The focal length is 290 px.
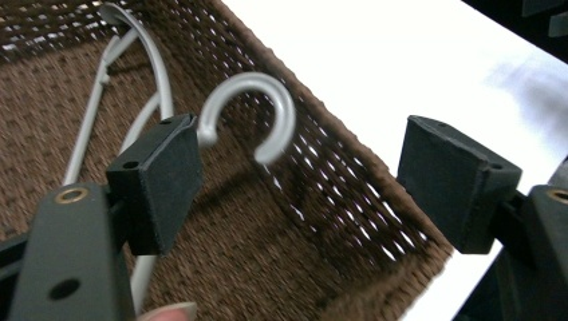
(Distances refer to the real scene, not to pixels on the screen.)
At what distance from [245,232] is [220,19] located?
162 mm

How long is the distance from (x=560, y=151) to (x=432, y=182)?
399mm

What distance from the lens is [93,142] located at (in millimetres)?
251

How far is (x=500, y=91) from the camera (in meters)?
0.408

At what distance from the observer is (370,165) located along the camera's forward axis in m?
0.149

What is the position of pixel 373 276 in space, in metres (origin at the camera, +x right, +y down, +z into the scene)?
(0.057, 0.073, 0.181)

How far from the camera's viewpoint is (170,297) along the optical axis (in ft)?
0.650

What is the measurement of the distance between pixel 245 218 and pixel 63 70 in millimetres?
237

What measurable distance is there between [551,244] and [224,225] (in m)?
0.205

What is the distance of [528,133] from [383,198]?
1.130ft

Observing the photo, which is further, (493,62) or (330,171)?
(493,62)

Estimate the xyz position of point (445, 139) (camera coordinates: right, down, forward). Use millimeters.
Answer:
(49, -6, 86)

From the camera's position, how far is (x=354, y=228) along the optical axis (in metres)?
0.183

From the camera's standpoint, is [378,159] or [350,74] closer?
[378,159]

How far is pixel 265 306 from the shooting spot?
0.675 ft

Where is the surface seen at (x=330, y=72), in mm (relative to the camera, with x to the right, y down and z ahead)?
(60, -109, 363)

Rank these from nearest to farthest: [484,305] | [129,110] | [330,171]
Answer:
[330,171], [129,110], [484,305]

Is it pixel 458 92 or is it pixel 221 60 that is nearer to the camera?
pixel 221 60

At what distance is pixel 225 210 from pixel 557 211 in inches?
8.20

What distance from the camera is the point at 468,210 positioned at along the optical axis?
0.077 meters

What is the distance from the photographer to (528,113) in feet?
1.286

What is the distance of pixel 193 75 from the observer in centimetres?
30.6

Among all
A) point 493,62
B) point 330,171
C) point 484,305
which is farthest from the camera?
point 493,62
